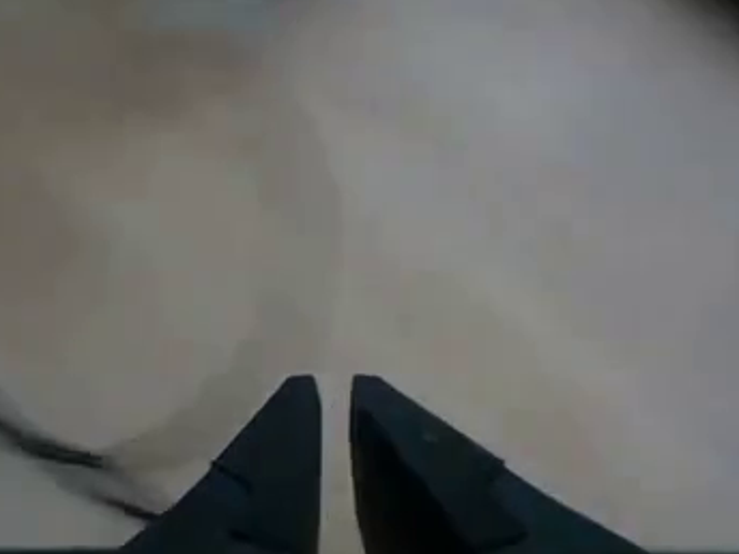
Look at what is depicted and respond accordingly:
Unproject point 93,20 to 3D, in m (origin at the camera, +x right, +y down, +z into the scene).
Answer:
(-0.094, -0.088, 0.227)

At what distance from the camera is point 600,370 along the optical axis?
0.751 ft

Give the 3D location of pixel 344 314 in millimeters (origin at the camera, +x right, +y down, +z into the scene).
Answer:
(-8, 11, 210)

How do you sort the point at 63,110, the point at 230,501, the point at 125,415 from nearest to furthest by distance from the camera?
1. the point at 230,501
2. the point at 125,415
3. the point at 63,110

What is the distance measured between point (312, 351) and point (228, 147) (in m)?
0.07

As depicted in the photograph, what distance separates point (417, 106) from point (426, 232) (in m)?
0.05

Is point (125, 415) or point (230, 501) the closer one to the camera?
point (230, 501)

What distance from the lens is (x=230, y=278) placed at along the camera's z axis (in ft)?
0.67

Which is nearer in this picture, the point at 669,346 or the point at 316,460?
the point at 316,460

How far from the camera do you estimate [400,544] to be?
8.0 centimetres

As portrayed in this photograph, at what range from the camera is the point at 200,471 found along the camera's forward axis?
17.8cm

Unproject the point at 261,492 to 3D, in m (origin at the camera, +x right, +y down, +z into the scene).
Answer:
(-0.010, 0.021, 0.066)

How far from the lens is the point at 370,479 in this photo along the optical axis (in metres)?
0.09

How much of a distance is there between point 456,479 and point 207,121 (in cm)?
17.9

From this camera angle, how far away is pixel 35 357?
17.6 centimetres

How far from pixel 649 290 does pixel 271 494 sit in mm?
210

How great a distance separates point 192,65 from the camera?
23.1 centimetres

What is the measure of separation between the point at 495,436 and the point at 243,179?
0.11 meters

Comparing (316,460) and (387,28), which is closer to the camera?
(316,460)

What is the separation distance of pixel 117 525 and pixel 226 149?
11.8 centimetres

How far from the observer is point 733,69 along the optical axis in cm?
31.2

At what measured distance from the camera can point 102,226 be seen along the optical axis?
0.20 metres

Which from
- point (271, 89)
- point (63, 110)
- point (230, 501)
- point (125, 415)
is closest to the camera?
point (230, 501)
